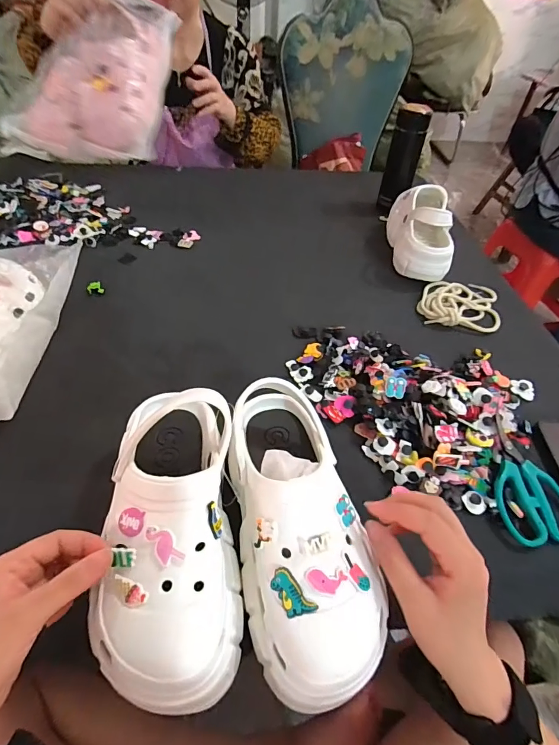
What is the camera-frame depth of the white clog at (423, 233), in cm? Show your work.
Edge pixels: (422, 184), (422, 281)
Real size parallel to the image plane ≈ 17.2 cm
Size in pixels = 281 - 184 = 97 px
Focal length ≈ 390 px
Depth = focal length · real size / size in pixels = 390 · 17.2 / 97 = 69.2 cm
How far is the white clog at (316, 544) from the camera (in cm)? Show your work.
Edge pixels: (271, 376), (331, 710)
Real size parallel to the image plane ≈ 28.5 cm
Size in pixels = √((331 - 271)² + (710 - 376)²) = 339 px
Depth = focal length · real size / size in pixels = 390 · 28.5 / 339 = 32.8 cm
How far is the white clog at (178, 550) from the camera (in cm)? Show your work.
Edge pixels: (166, 393), (166, 714)
Real size parallel to the image plane ≈ 26.1 cm
Size in pixels = 714 - 393 = 321 px
Depth = focal length · real size / size in pixels = 390 · 26.1 / 321 = 31.7 cm
